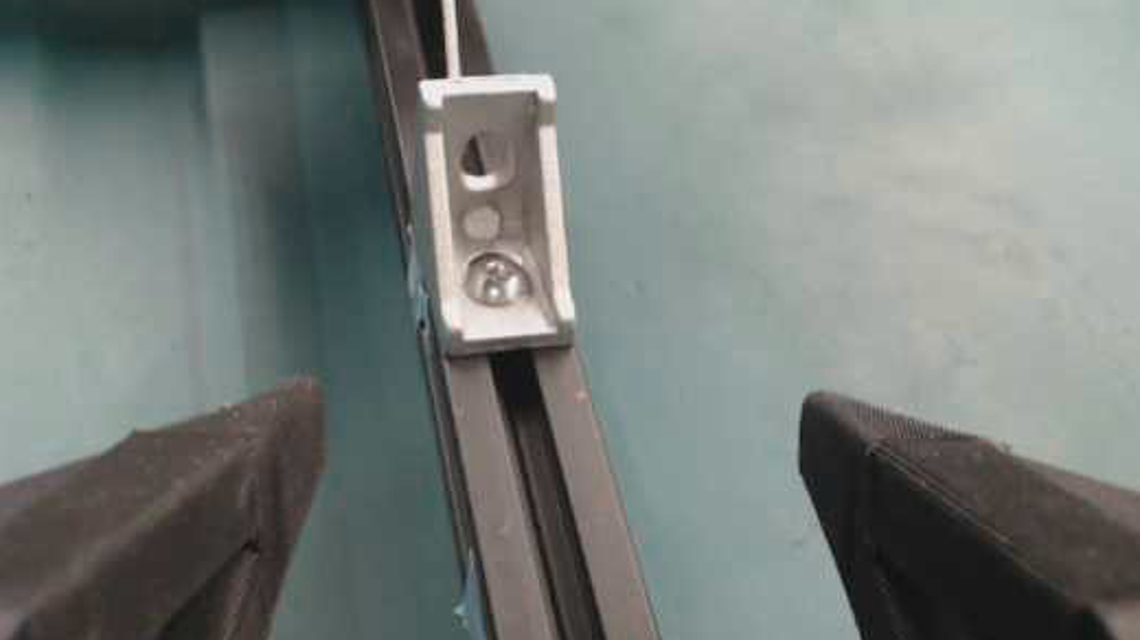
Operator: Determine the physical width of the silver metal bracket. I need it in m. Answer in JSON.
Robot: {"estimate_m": 0.020}
